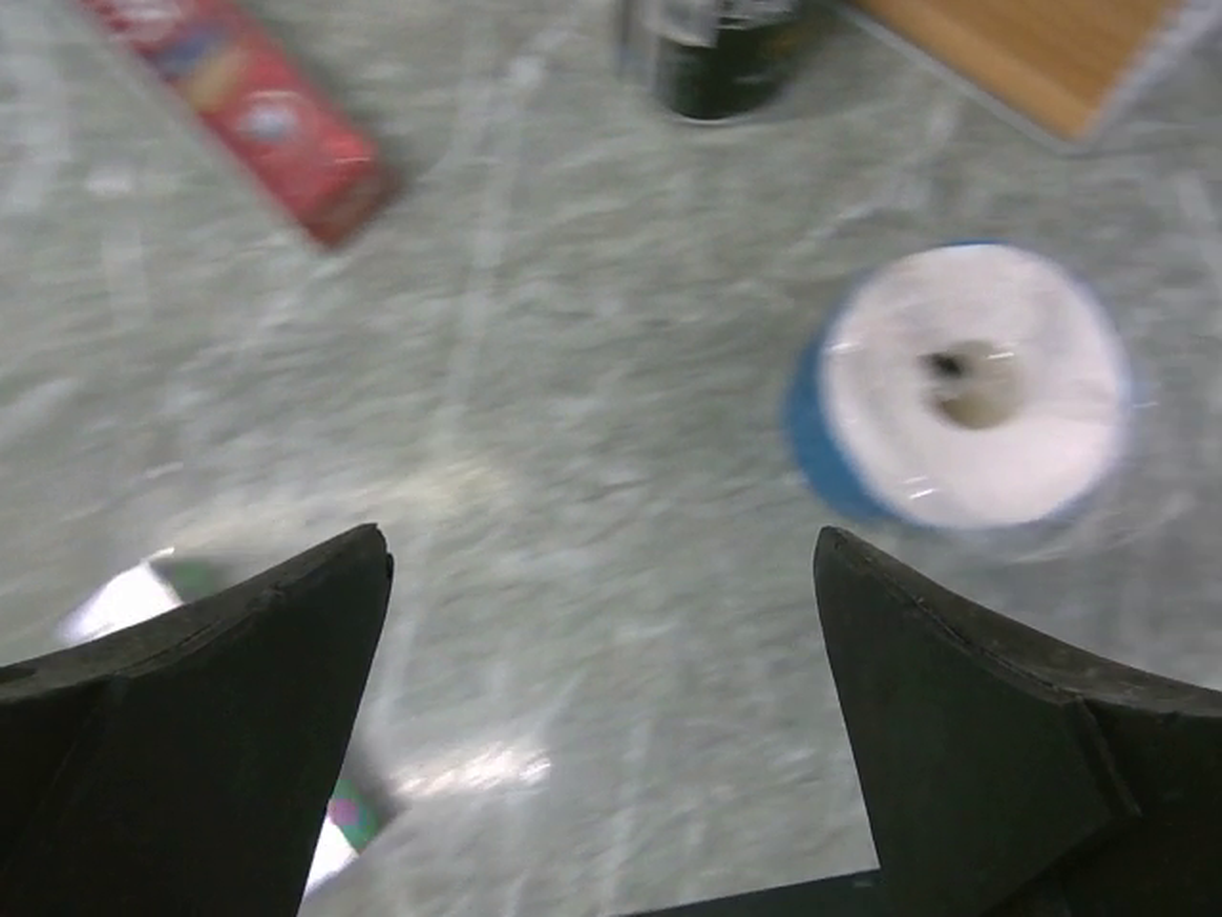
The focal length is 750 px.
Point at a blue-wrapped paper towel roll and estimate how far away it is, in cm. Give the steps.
Pixel: (961, 400)
Opposite edges: (958, 245), (958, 528)
Size in pixels = 528 - 245 = 283 px
Physical size: about 10.4 cm
Depth = focal length * physical size / size in pixels = 750 * 10.4 / 283 = 27.6 cm
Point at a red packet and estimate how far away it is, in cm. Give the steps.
Pixel: (319, 167)
Opposite edges: (207, 127), (281, 52)
Size in pixels = sqrt((281 - 207)^2 + (127 - 52)^2) = 105 px
Physical size: about 5.1 cm
Depth = focal length * physical size / size in pixels = 750 * 5.1 / 105 = 36.4 cm
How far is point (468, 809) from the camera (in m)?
0.363
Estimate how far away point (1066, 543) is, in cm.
36.8
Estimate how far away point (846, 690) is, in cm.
12.9
